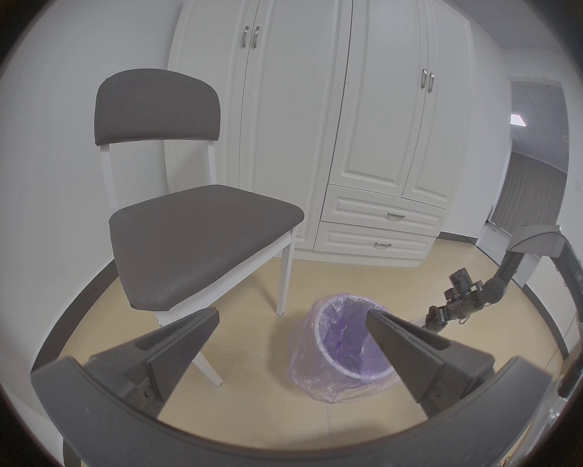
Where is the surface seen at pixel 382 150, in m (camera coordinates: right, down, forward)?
(0.407, -0.370, 0.623)

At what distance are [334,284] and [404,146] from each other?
746 mm

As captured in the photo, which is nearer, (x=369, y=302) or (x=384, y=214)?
(x=369, y=302)

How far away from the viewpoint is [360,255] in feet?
3.002

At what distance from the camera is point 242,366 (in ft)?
1.363

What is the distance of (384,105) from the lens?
0.525 metres

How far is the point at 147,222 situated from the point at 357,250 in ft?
3.006

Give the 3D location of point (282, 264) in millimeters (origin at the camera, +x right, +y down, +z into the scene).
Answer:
(-26, 92, 488)

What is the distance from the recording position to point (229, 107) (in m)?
0.545

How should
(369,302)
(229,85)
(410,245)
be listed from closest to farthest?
1. (369,302)
2. (229,85)
3. (410,245)

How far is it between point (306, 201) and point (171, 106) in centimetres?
63.0

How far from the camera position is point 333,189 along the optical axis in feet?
2.356

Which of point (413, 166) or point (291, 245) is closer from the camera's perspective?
point (291, 245)

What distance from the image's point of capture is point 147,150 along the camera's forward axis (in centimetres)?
67.3

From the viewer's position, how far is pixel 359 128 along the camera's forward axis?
585 mm

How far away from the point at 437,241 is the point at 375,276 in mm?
1247

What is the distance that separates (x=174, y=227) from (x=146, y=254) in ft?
0.268

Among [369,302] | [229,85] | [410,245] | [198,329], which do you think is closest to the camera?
[198,329]

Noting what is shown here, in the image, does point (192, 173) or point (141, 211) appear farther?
point (192, 173)

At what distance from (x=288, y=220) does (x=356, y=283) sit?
64.7 centimetres

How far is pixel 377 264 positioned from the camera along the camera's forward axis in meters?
0.951

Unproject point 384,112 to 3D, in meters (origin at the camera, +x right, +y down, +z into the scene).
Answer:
(0.401, -0.517, 0.540)

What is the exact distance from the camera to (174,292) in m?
0.151
